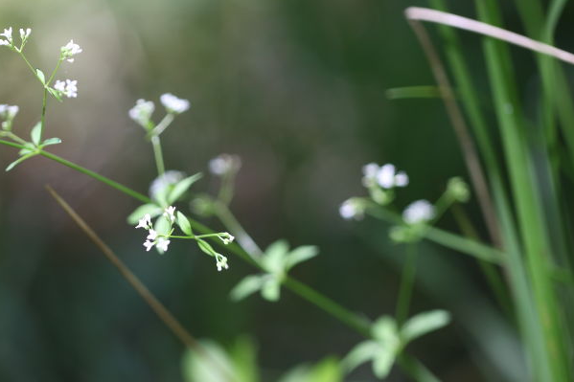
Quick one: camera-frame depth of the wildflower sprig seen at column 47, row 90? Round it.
Approximately 0.20 metres.
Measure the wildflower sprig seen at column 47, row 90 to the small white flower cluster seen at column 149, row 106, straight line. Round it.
They're about 0.02 metres apart.
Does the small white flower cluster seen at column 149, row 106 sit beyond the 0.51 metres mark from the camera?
No.
